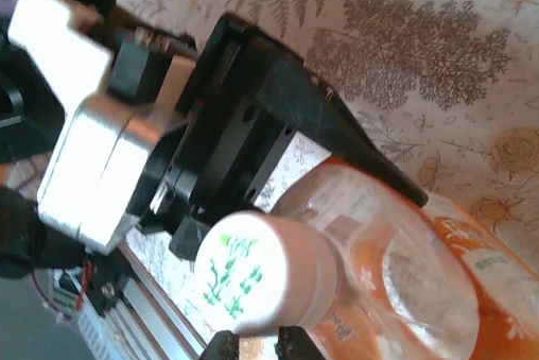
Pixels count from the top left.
> If a strip of tape covers one side edge of the picture far enough to hide the bottle at 421,310 but not the white cap at 265,269, which edge is it on: right or left?
Right.
> From the camera's view, which of right or left makes the statement 'the white cap at 265,269 lies to the ___ of the bottle at 421,310' true?
Left.
